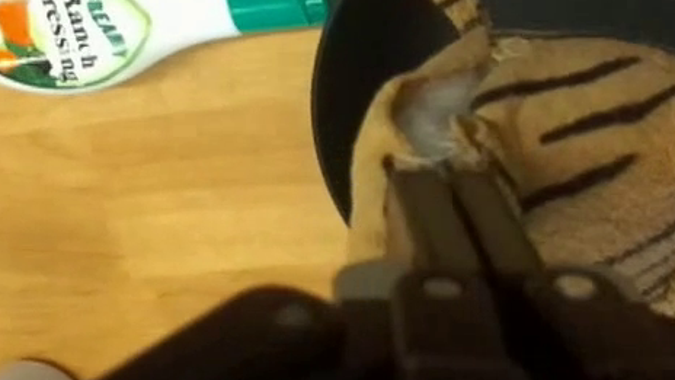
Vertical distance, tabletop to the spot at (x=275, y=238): 0.0 centimetres
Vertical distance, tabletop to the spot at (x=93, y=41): 4.1 centimetres
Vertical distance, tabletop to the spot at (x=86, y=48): 4.1 centimetres
